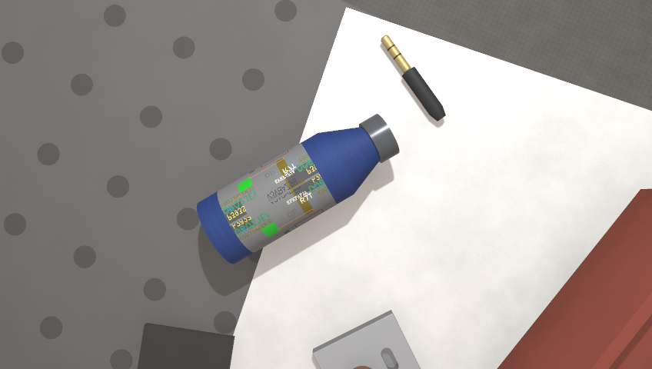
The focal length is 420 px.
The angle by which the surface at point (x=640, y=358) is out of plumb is 90 degrees.
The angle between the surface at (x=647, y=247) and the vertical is 0 degrees.
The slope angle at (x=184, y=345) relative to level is 0 degrees.
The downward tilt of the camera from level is 89 degrees.
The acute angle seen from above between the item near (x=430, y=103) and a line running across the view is 55 degrees.
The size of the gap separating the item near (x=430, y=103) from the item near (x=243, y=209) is 0.04 m.
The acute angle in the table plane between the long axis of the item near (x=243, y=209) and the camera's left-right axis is 30 degrees.
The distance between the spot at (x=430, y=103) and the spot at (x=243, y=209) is 0.15 m.
